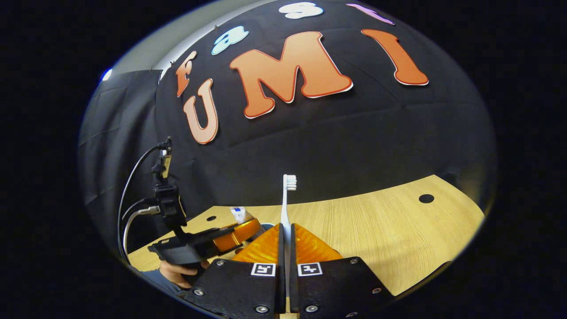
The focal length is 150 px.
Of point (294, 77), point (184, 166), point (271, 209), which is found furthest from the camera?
point (184, 166)

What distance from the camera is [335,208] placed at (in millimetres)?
405

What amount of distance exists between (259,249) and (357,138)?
37.9cm

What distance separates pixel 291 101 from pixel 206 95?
0.378m

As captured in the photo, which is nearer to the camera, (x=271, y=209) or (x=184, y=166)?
(x=271, y=209)

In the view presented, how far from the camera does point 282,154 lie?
45.6cm

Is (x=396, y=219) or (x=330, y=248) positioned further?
(x=396, y=219)

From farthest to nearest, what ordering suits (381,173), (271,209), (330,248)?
(271,209) > (381,173) > (330,248)

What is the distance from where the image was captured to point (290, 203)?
1.726 feet

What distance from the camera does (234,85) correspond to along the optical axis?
40.5 centimetres

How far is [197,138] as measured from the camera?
0.576 m

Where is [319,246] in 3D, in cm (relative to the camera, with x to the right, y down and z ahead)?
(2.7, 7.5, 9.4)

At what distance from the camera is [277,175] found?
1.624 ft

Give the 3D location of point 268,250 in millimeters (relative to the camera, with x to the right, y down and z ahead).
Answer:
(-13, 74, 88)

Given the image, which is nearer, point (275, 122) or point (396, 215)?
point (396, 215)

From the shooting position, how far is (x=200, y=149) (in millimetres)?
589

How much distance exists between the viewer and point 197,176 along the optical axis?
2.205ft

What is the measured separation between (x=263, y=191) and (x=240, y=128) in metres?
0.283

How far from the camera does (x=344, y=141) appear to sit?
14.73 inches

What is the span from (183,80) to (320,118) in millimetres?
767

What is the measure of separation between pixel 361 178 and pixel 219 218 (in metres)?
0.587

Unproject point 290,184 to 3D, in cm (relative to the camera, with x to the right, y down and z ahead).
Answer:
(0.6, 3.1, 17.9)

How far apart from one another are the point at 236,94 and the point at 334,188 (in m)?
0.492
